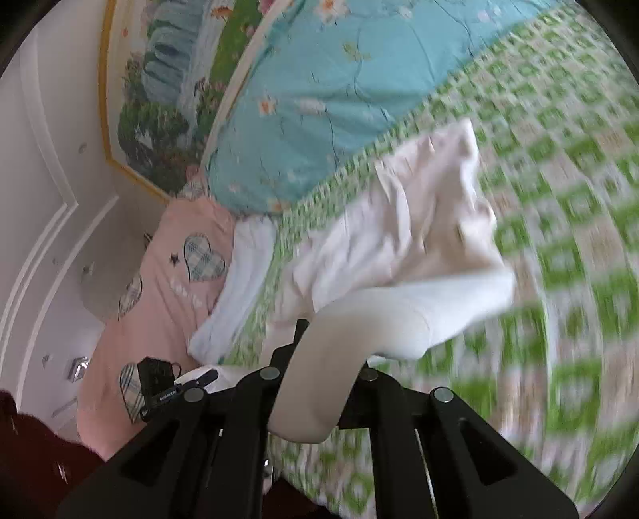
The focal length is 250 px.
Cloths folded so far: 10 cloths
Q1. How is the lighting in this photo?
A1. Bright, especially over the bed.

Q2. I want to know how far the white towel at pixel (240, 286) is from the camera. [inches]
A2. ~34.2 inches

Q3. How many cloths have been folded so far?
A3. 10 cloths

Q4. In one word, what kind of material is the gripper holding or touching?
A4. Fabric

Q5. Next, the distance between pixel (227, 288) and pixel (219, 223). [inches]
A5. ~11.2 inches

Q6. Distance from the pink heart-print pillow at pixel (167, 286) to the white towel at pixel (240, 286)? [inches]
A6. ~10.7 inches

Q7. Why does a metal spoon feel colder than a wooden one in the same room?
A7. Metal conducts heat away from your hand faster than wood does.

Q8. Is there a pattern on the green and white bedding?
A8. Yes, it is checked.

